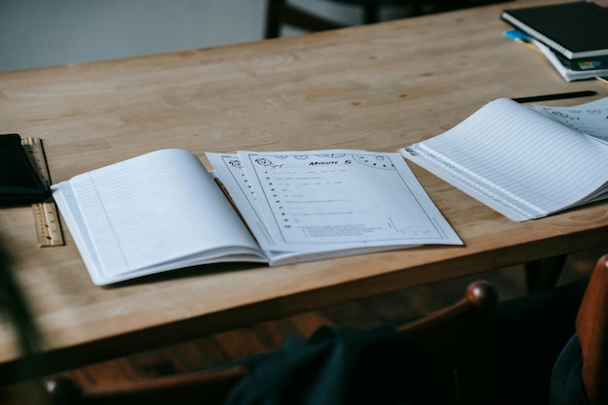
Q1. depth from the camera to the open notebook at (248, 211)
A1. ~1.441 m

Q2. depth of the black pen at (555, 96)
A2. ~1.807 m

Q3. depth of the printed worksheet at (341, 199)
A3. ~1.474 m

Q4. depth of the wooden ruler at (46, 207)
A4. ~1.454 m

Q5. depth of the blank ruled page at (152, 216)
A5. ~1.397 m

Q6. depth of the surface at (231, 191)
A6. ~1.482 m

